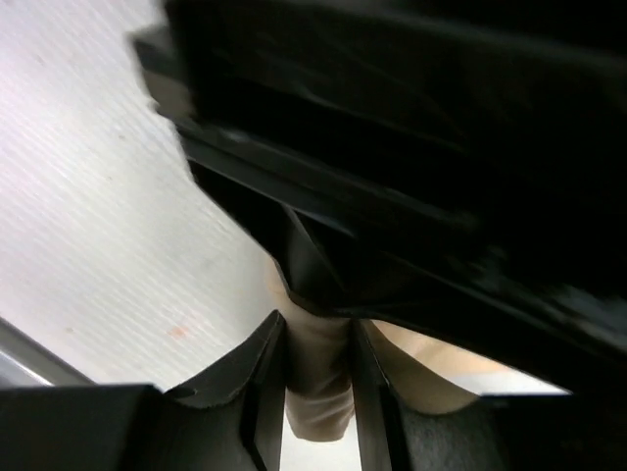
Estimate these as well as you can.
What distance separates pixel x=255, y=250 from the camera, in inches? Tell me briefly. The camera is separated from pixel x=255, y=250 by 6 inches.
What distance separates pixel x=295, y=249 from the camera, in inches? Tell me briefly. The camera is separated from pixel x=295, y=249 by 4 inches.
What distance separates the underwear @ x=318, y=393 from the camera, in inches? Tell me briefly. The camera is separated from the underwear @ x=318, y=393 by 5 inches.
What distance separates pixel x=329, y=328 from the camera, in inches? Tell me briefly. The camera is separated from pixel x=329, y=328 by 4 inches.
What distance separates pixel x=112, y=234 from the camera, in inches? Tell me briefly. The camera is separated from pixel x=112, y=234 by 6 inches.
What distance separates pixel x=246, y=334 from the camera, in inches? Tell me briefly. The camera is separated from pixel x=246, y=334 by 7 inches.
